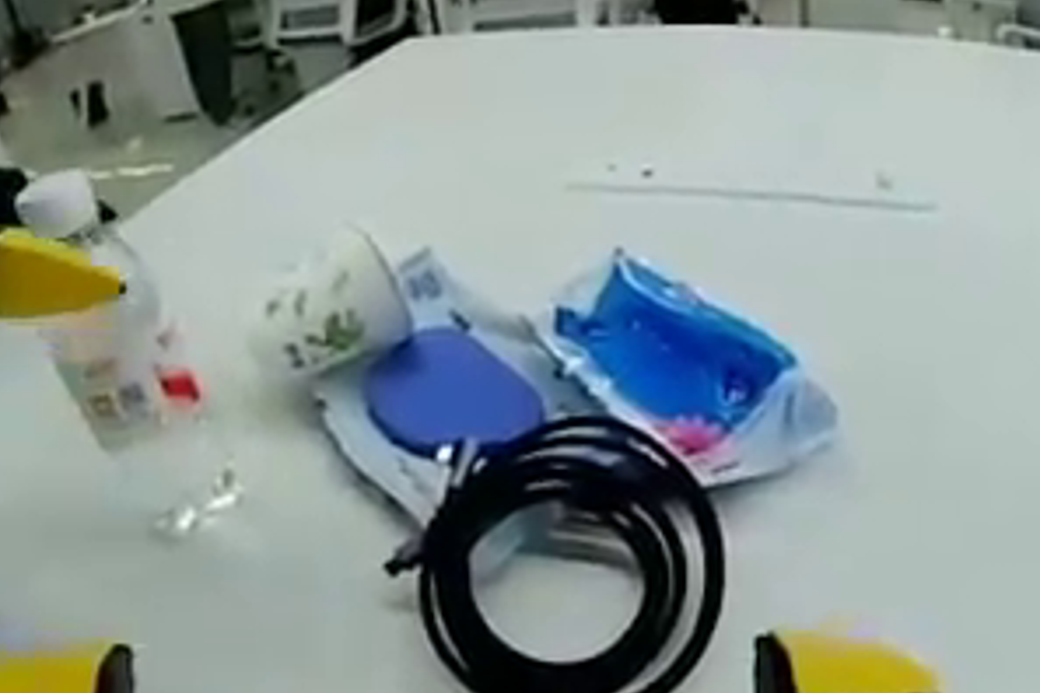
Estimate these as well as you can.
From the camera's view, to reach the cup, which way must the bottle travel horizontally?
right
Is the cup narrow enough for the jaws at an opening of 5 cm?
No
